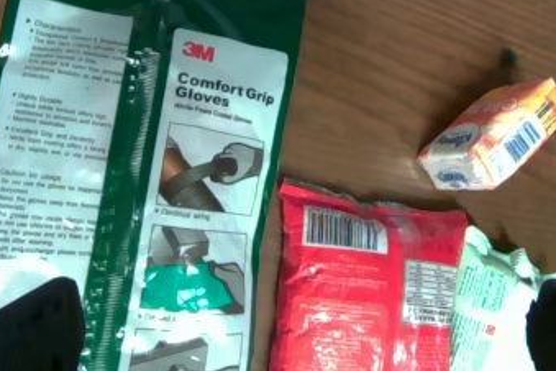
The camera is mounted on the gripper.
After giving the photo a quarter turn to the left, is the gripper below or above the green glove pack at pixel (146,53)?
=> above
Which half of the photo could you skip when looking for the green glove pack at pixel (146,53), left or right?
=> right
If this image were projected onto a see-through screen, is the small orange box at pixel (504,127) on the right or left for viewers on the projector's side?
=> right
